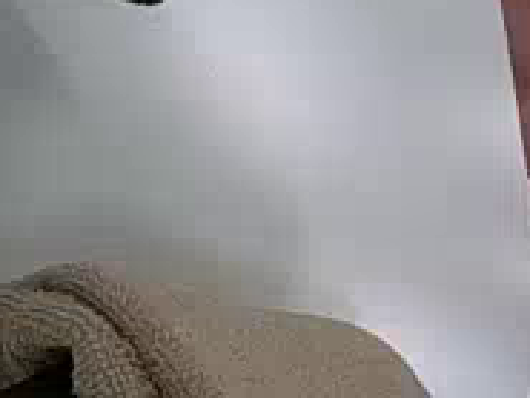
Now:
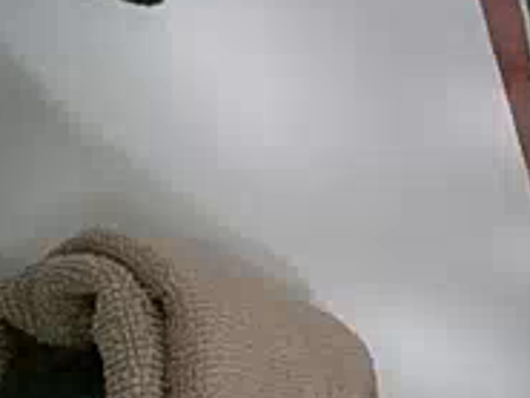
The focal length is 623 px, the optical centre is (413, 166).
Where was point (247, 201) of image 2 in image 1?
[244, 220]
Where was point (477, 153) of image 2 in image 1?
[483, 182]
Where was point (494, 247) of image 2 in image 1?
[488, 276]
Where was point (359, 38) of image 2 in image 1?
[378, 64]
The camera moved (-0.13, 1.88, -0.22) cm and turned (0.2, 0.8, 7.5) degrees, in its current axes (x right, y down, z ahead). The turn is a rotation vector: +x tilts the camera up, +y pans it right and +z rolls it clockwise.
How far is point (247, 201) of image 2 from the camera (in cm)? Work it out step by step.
Same point in image 1: (244, 220)
Lens distortion: small
With the camera's turn undone = (244, 220) rotated by (-0.2, -0.8, -7.5) degrees = (243, 245)
Shift in y = 245 − 201 = 44 px
Pixels from centre = 245 − 166 = 79 px
Depth = (focal length × move down − pixels from centre × move ahead) ÷ shift = (623 × 1.88 − 79 × (-0.22)) ÷ 44 = (1171.24 − (-17.38)) ÷ 44 = 1188.62 ÷ 44 = 27.0 cm
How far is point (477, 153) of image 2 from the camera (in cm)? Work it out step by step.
Same point in image 1: (483, 182)
Lens distortion: small
With the camera's turn undone = (483, 182) rotated by (-0.2, -0.8, -7.5) degrees = (476, 175)
Shift in y = 175 − 153 = 22 px
Pixels from centre = 175 − 166 = 9 px
Depth = (focal length × move down − pixels from centre × move ahead) ÷ shift = (623 × 1.88 − 9 × (-0.22)) ÷ 22 = (1171.24 − (-1.98)) ÷ 22 = 1173.22 ÷ 22 = 53.3 cm
